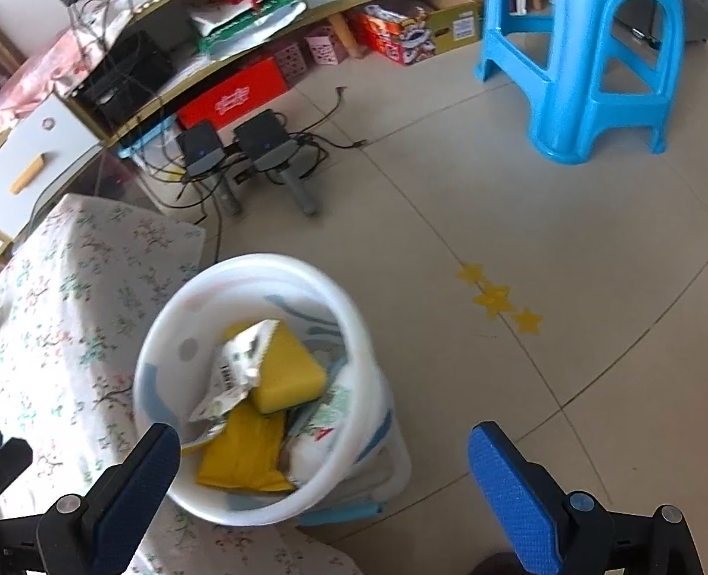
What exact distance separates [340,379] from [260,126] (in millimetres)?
520

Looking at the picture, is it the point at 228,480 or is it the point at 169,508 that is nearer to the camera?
the point at 169,508

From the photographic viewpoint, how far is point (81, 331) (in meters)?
0.266

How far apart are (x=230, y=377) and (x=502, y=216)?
51.0 cm

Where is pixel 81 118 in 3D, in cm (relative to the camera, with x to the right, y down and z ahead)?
(-57.7, -39.2, 57.4)

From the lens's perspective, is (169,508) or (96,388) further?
(96,388)

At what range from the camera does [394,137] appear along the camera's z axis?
72.0 centimetres

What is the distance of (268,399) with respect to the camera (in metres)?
0.273

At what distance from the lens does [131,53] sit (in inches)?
21.87

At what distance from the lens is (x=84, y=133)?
1.957ft

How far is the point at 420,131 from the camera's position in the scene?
71.4 centimetres

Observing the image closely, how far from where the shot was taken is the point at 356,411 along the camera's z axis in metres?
0.195

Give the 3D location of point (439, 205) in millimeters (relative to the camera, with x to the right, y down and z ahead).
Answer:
(151, -145, 624)

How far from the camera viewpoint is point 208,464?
238 mm

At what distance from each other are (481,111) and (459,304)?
467 mm

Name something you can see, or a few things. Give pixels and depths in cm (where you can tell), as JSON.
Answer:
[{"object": "yellow packets", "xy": [287, 364], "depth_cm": 28.9}, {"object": "bucket", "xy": [180, 322], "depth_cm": 27.4}, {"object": "stool", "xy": [585, 25]}, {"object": "wrapper", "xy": [234, 376], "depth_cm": 28.1}]

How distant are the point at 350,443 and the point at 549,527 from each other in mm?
144

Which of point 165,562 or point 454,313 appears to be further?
point 454,313
